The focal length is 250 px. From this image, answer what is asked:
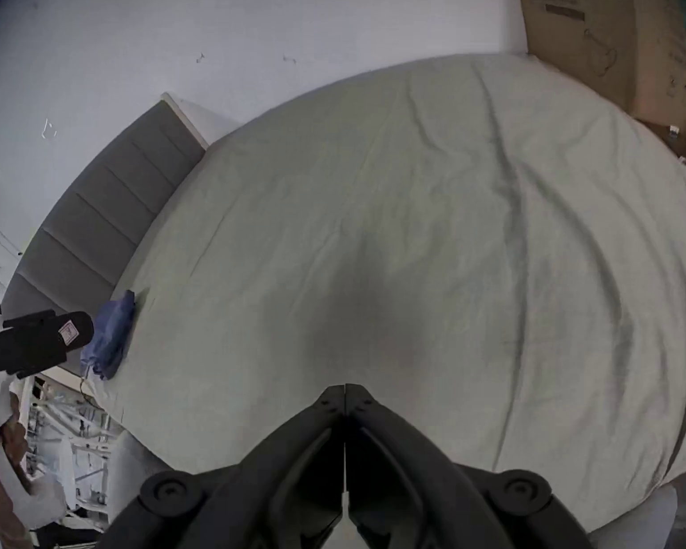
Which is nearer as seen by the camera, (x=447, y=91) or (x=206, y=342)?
(x=206, y=342)

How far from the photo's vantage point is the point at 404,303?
0.225 m

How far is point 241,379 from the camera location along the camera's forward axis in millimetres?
245

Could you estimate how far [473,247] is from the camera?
8.91 inches

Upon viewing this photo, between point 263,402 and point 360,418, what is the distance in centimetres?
18.6

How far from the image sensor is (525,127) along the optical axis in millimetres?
293

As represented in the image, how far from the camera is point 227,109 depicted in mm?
926

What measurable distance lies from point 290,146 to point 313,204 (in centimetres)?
27.4

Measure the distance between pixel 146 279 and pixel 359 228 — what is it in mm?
547

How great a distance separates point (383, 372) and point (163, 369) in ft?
1.088

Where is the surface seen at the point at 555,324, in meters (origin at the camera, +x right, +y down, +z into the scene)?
(0.175, 0.039, 0.157)

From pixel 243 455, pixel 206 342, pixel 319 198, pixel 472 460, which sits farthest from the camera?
pixel 319 198

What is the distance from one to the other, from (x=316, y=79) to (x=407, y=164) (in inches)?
32.08

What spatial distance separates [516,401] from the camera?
0.143 m

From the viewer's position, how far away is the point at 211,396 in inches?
9.70

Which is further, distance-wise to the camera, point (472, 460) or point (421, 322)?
point (421, 322)

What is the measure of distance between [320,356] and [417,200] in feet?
0.681

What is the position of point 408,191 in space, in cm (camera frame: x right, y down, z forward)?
(8.2, -10.6, 30.2)

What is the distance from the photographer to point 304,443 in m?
0.063

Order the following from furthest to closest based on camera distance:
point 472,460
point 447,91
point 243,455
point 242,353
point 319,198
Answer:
point 447,91 → point 319,198 → point 242,353 → point 243,455 → point 472,460

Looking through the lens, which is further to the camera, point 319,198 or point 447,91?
point 447,91

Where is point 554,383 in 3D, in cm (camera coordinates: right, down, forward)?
(16.2, 8.1, 13.5)

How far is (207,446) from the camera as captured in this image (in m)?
0.212
